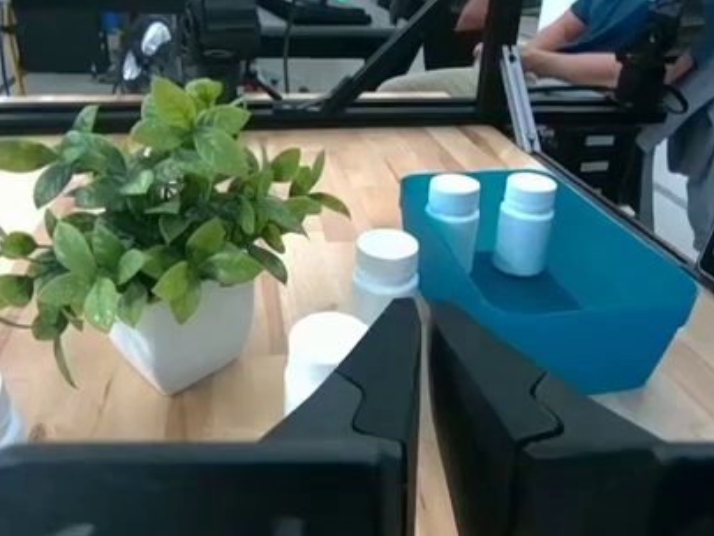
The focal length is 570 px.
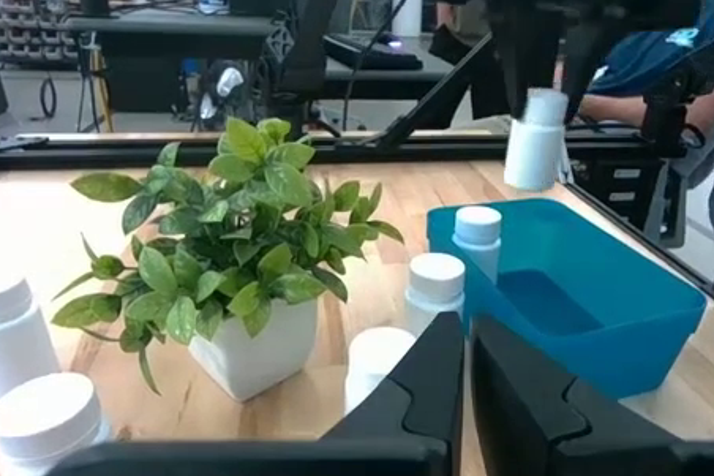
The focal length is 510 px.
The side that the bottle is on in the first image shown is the right.
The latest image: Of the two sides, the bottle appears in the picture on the left.
